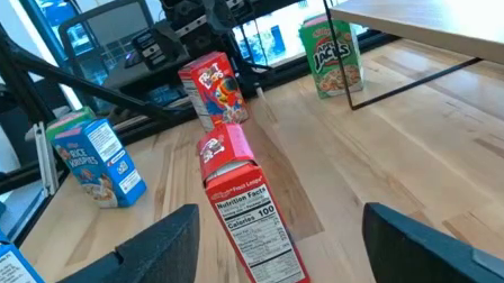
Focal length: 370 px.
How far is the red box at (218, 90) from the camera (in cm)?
62.4
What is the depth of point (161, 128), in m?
0.755
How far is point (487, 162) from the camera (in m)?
0.340
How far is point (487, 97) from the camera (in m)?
0.436
